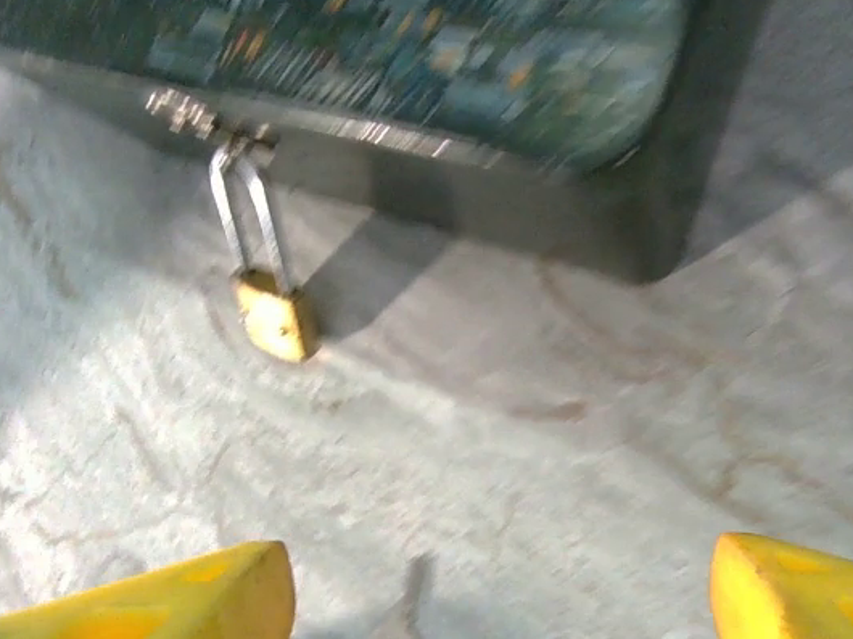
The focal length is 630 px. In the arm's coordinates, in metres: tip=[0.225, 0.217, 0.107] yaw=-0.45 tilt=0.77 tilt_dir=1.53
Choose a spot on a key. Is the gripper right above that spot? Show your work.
Key: at (395, 638)
Going straight down, the gripper lands at: (619, 529)
Gap right in the image ≈ -0.072 m
Gap up in the image ≈ -0.033 m
Image right, in the arm's axes = (cos(yaw), sin(yaw)) = (cos(-0.45), sin(-0.45)) = (0.900, -0.435)
Image up, in the arm's axes = (-sin(yaw), cos(yaw)) = (0.435, 0.900)
Move = gap right * image right + gap up * image up = -0.072 * (0.900, -0.435) + (-0.033) * (0.435, 0.900) = (-0.079, 0.002) m
Target = tip + move = (0.225, 0.217) + (-0.079, 0.002) = (0.146, 0.219) m
Length of the move = sqrt((-0.079)^2 + 0.002^2) = 0.079 m
Lined up (within 0.02 m)? 0.079 >= 0.02, so no
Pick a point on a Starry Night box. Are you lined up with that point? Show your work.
Starry Night box: at (383, 41)
Going straight down, the gripper lands at: (619, 529)
Gap right in the image ≈ -0.026 m
Gap up in the image ≈ 0.102 m
Image right, in the arm's axes = (cos(yaw), sin(yaw)) = (cos(-0.45), sin(-0.45)) = (0.900, -0.435)
Image up, in the arm's axes = (-sin(yaw), cos(yaw)) = (0.435, 0.900)
Move = gap right * image right + gap up * image up = -0.026 * (0.900, -0.435) + 0.102 * (0.435, 0.900) = (0.021, 0.103) m
Target = tip + move = (0.225, 0.217) + (0.021, 0.103) = (0.246, 0.320) m
Length of the move = sqrt(0.021^2 + 0.103^2) = 0.105 m
Lined up (within 0.02 m)? 0.105 >= 0.02, so no
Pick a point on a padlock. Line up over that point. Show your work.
Padlock: at (272, 319)
Going straight down, the gripper lands at: (619, 529)
Gap right in the image ≈ -0.110 m
Gap up in the image ≈ 0.070 m
Image right, in the arm's axes = (cos(yaw), sin(yaw)) = (cos(-0.45), sin(-0.45)) = (0.900, -0.435)
Image up, in the arm's axes = (-sin(yaw), cos(yaw)) = (0.435, 0.900)
Move = gap right * image right + gap up * image up = -0.110 * (0.900, -0.435) + 0.070 * (0.435, 0.900) = (-0.069, 0.111) m
Target = tip + move = (0.225, 0.217) + (-0.069, 0.111) = (0.156, 0.328) m
Length of the move = sqrt((-0.069)^2 + 0.111^2) = 0.131 m
Lined up already (within 0.02 m)? 0.131 >= 0.02, so no
